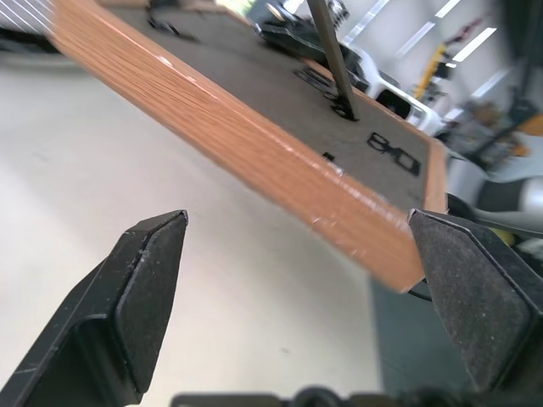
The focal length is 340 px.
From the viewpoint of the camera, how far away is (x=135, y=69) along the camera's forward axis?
0.127 m

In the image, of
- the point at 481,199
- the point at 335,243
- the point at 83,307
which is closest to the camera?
the point at 83,307

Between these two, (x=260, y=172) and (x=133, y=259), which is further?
(x=260, y=172)

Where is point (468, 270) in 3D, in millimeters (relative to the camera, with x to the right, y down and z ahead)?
(45, 15, 76)

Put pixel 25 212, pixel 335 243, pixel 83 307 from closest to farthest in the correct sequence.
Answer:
pixel 83 307, pixel 335 243, pixel 25 212

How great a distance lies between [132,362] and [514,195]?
0.391 metres

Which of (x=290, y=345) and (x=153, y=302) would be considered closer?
(x=153, y=302)

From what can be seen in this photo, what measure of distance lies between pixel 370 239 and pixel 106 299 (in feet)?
0.271

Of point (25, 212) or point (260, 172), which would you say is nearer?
point (260, 172)

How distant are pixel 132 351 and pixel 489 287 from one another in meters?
0.074

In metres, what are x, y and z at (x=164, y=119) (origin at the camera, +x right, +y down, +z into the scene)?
(-0.042, -0.034, 0.132)

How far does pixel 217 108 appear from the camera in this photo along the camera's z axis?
0.121m

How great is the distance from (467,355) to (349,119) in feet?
0.549

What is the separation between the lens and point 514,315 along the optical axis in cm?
6.2

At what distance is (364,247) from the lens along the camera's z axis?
0.377 feet

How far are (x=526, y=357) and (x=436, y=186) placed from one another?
14.8cm

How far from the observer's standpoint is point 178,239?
0.098 meters

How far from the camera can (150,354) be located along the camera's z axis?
75 millimetres

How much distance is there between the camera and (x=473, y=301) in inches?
2.88

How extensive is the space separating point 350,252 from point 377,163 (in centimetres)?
6.8

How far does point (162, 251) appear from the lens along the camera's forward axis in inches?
3.21

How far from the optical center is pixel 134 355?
2.64 inches

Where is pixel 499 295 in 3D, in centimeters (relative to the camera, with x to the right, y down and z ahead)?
(4.6, 1.8, 6.6)
